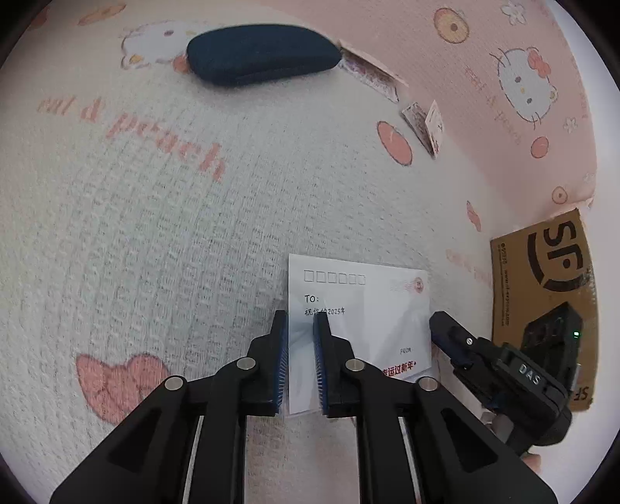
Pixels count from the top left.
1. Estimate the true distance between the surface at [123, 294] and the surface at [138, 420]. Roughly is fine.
6 centimetres
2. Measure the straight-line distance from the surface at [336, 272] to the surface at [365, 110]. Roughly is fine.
18 centimetres
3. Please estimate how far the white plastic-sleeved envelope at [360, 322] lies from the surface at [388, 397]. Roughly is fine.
9 centimetres
